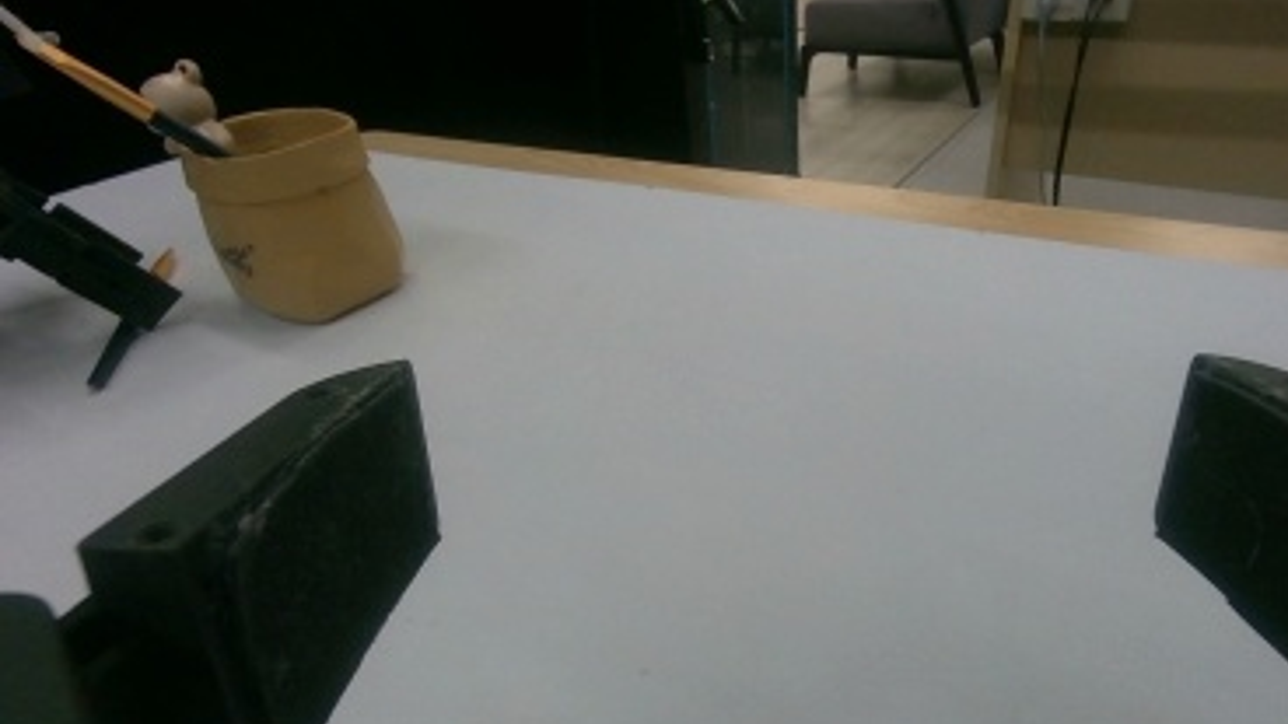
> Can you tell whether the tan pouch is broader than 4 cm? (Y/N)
Y
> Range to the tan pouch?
32 cm
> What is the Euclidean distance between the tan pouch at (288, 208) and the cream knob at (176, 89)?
6 cm
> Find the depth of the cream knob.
31 cm
